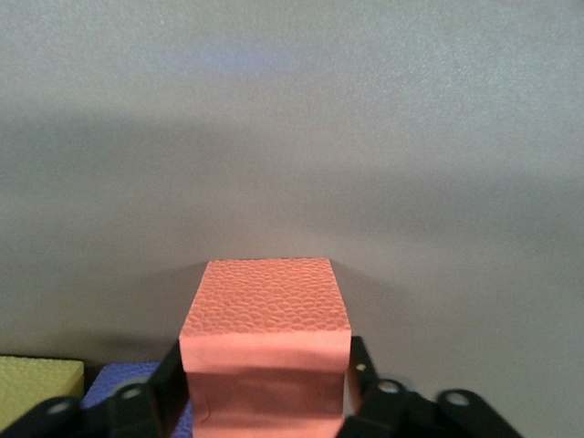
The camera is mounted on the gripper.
Given the yellow block at x=31, y=380 and the purple block at x=114, y=374, which one is farther from the end-effector's fingertips?
A) the yellow block
B) the purple block
Answer:
A
Imagine the robot picked up the orange block at x=265, y=338 and placed it at the yellow block at x=31, y=380. Would it have moved the object closer to the camera or farther from the camera?
A) farther
B) closer
Answer:
A
Which horizontal direction in the frame leads the purple block at x=114, y=374 to the orange block at x=265, y=338?
A) left
B) right
Answer:
B
